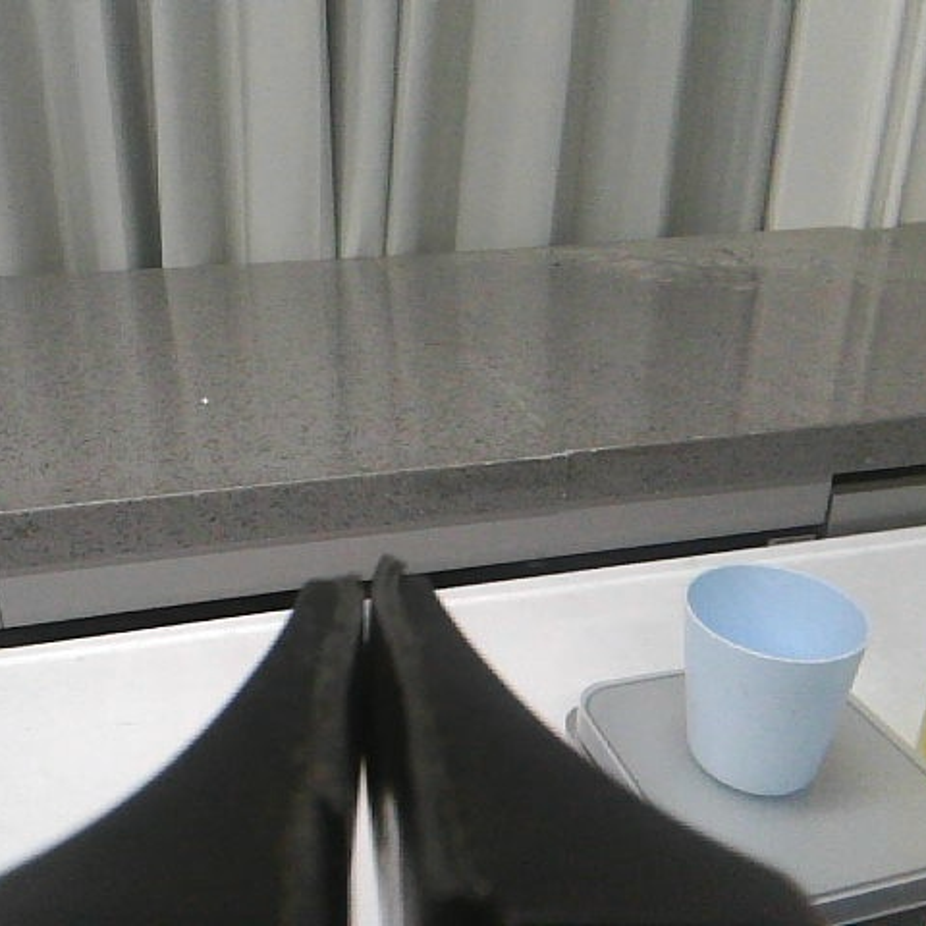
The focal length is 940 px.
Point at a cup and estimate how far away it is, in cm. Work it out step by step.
Position in the image: (776, 637)
Edges: (728, 785), (789, 571)
Size in the image = √((789 − 728)² + (785 − 571)²) = 223 px
Actual size ≈ 10.1 cm
Depth = focal length × actual size ÷ size in the image = 940 × 10.1 ÷ 223 = 42.6 cm
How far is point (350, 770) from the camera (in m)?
0.09
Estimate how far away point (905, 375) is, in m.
0.76
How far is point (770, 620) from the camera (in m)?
0.45
